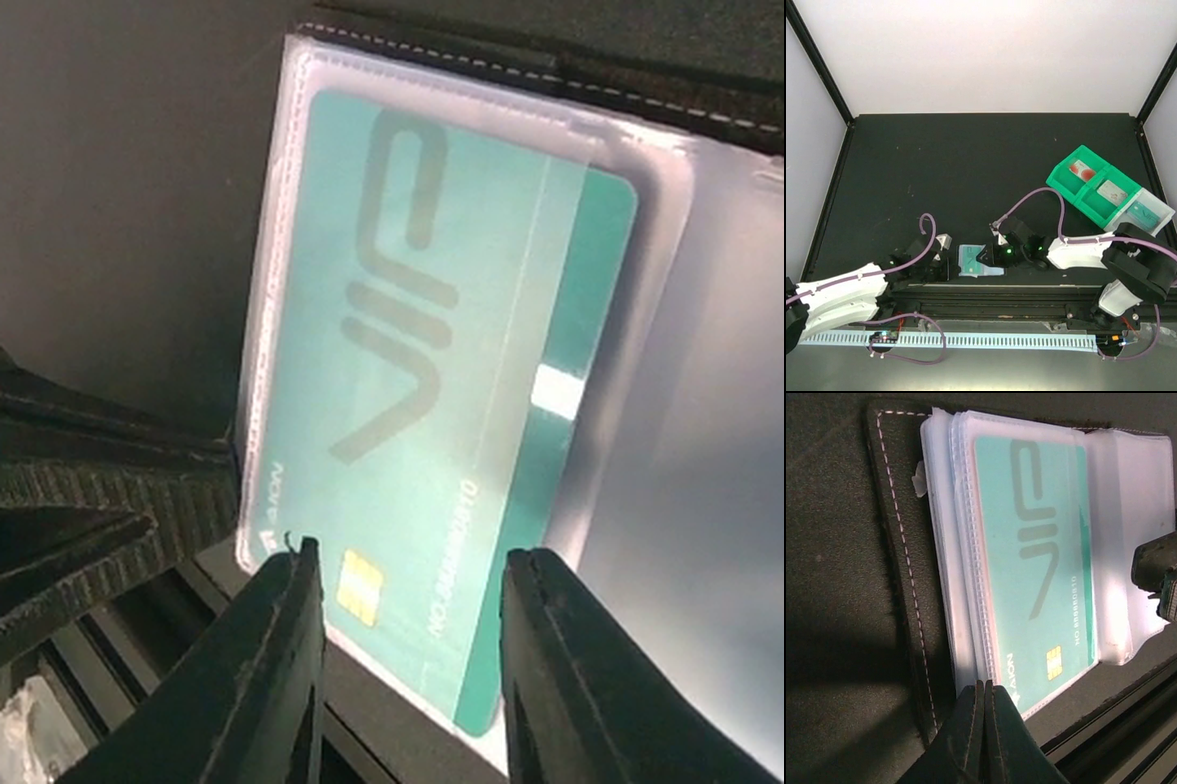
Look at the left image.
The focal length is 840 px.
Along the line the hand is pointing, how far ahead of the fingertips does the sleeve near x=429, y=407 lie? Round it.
3 cm
